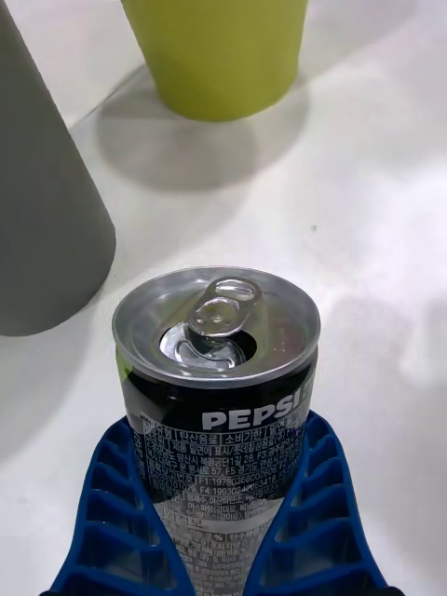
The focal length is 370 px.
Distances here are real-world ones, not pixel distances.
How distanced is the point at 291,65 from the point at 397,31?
0.142m

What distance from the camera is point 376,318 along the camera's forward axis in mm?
269

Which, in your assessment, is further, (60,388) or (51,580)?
(60,388)

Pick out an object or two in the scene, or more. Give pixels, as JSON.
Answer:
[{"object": "can", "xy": [215, 372]}]

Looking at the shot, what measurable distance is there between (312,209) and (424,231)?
91 millimetres

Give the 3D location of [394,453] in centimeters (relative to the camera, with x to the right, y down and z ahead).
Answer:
(11.0, 9.8, 23.1)

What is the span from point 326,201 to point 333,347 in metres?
0.131

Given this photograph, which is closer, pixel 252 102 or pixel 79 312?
pixel 79 312

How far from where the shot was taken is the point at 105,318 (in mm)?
299

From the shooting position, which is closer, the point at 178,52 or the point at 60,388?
the point at 60,388

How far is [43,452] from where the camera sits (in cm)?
26.1

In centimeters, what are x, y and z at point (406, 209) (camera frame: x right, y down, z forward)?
(15.4, -7.6, 30.3)

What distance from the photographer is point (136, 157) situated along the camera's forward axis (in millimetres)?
369

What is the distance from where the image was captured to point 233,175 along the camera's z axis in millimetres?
343

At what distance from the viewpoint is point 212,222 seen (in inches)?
12.76

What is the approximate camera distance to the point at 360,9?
418mm

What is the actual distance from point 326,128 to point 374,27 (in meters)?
0.160

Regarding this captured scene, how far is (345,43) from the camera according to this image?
0.398 m
